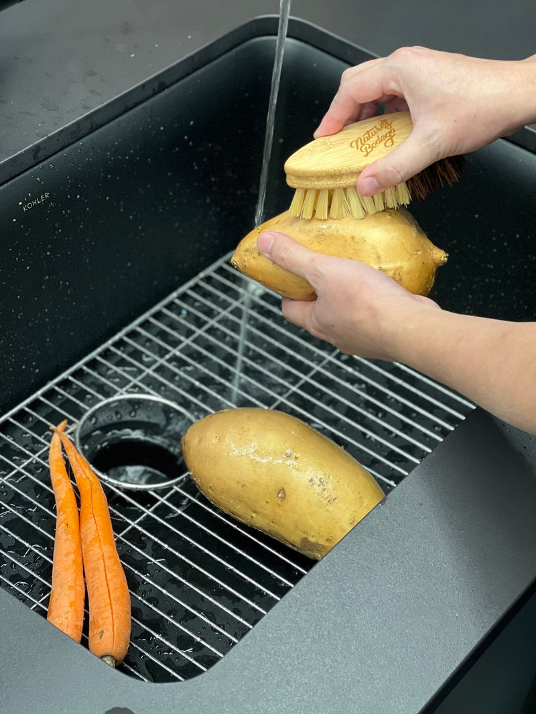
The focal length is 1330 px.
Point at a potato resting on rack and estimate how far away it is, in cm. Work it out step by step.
Pixel: (279, 477)
Endpoints: (186, 431), (364, 517)
Size in pixels = sqrt((364 - 186)^2 + (517 - 431)^2) = 198 px
Actual size ≈ 14.5 cm
Distance = focal length * actual size / size in pixels = 1330 * 14.5 / 198 = 97.4 cm
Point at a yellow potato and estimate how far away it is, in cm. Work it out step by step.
Pixel: (353, 243)
Endpoints: (233, 255), (443, 251)
Size in pixels = sqrt((443 - 233)^2 + (255 - 251)^2) = 210 px
Actual size ≈ 15.1 cm
Distance = focal length * actual size / size in pixels = 1330 * 15.1 / 210 = 95.6 cm
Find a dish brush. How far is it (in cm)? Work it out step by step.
Pixel: (346, 164)
Endpoints: (287, 183), (463, 157)
Size in pixels = sqrt((463 - 287)^2 + (183 - 157)^2) = 178 px
Actual size ≈ 12.7 cm
Distance = focal length * actual size / size in pixels = 1330 * 12.7 / 178 = 94.9 cm
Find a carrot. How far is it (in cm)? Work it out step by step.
Pixel: (100, 565)
Endpoints: (68, 437), (117, 662)
Size in pixels = sqrt((117 - 68)^2 + (662 - 437)^2) = 230 px
Actual size ≈ 16.2 cm
Distance = focal length * actual size / size in pixels = 1330 * 16.2 / 230 = 93.7 cm
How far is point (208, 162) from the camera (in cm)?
119.8
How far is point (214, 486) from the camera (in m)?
0.996
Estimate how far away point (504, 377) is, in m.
0.835
